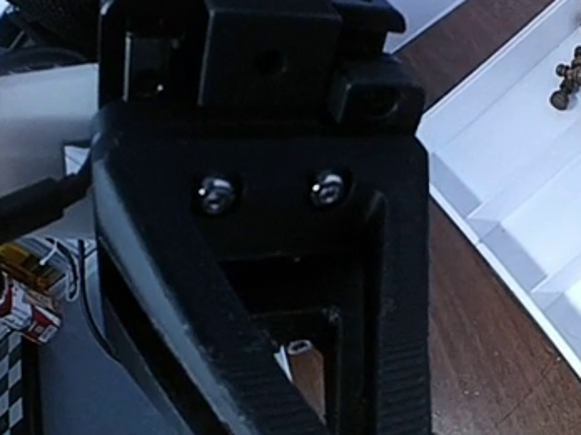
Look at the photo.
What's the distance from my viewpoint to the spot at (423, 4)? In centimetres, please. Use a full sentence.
Looking through the camera, the spot at (423, 4) is about 61.8 cm away.
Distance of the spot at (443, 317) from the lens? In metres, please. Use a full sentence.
The spot at (443, 317) lies at roughly 0.402 m from the camera.
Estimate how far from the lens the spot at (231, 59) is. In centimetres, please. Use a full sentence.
The range from the camera to the spot at (231, 59) is 10.4 cm.
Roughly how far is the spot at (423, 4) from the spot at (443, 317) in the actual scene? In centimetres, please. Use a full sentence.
Measured in 3D, the distance from the spot at (423, 4) to the spot at (443, 317) is 39.1 cm.
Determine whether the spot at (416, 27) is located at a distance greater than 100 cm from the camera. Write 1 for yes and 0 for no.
0
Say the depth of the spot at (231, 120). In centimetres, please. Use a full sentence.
From the viewpoint of this photo, the spot at (231, 120) is 10.7 cm away.
